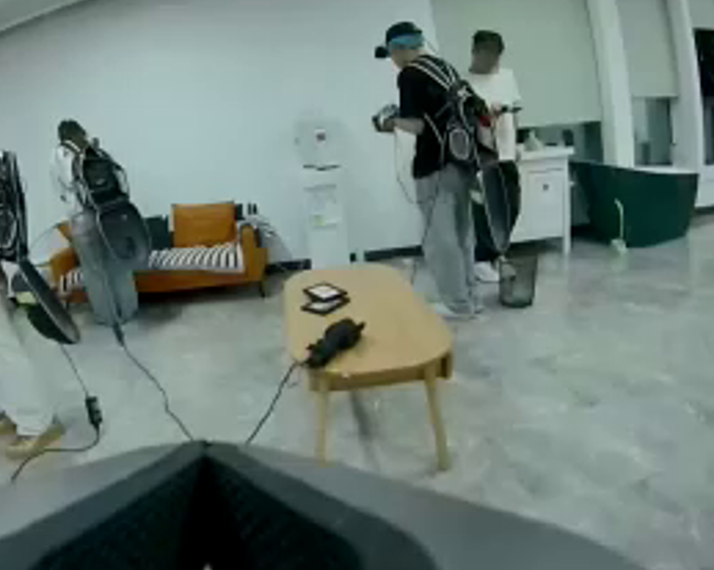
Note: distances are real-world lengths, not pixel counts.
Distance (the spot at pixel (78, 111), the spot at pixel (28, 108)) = 1.7 ft
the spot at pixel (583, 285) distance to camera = 8.4 ft
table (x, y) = (387, 326)
